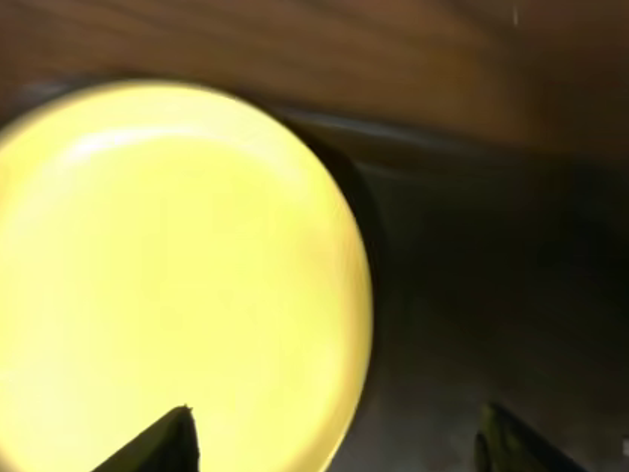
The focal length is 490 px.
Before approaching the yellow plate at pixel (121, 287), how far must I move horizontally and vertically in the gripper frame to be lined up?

Left 8.9 cm and down 2.3 cm

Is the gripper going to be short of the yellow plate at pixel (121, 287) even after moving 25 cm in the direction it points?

Nope

